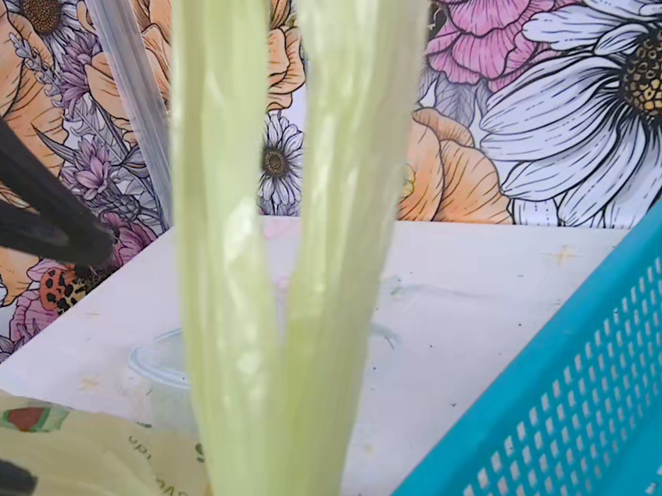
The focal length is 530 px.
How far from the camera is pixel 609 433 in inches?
12.18

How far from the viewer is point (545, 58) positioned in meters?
0.54

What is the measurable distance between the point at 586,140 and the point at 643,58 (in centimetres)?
7.4

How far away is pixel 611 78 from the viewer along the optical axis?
518 millimetres

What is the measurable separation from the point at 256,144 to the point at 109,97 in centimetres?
74.5

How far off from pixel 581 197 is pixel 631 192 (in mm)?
41

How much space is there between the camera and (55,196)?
13.9cm

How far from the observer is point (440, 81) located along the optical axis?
0.59 meters

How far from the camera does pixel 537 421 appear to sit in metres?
0.26

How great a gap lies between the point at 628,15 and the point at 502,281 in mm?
223

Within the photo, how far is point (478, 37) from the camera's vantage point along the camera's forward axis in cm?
55.3

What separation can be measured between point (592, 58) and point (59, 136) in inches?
23.75

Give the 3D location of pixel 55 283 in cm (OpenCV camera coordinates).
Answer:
(-37.8, 4.6, 66.9)

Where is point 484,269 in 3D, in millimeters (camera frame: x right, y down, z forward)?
(140, 24, 525)

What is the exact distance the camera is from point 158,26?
720 millimetres

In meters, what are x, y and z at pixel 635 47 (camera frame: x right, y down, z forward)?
(0.247, -0.151, 0.501)

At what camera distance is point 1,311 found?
0.61 meters
